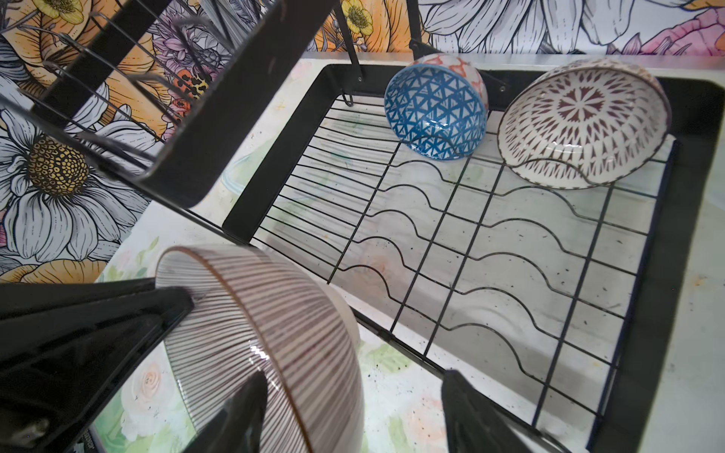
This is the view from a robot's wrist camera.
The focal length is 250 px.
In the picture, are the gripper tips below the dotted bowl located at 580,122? Yes
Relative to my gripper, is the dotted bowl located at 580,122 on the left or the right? Right
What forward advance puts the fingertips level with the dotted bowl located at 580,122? 20.4 centimetres
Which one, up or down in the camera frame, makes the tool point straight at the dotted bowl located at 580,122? Up
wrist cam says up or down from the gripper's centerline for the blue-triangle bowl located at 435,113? Up
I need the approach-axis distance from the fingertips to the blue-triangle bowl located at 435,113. 28.9 centimetres
